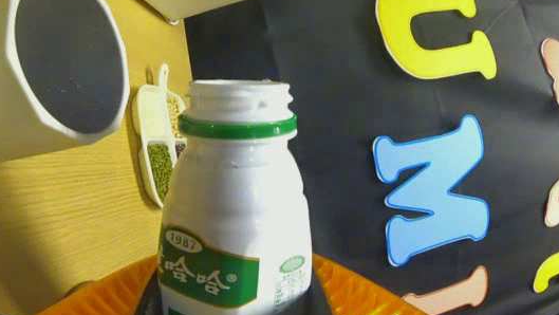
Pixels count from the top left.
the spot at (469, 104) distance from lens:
797 millimetres
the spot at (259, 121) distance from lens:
99 millimetres
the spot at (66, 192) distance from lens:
240 millimetres
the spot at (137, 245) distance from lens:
334 millimetres
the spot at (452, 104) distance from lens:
796 millimetres
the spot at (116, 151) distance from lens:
344 millimetres
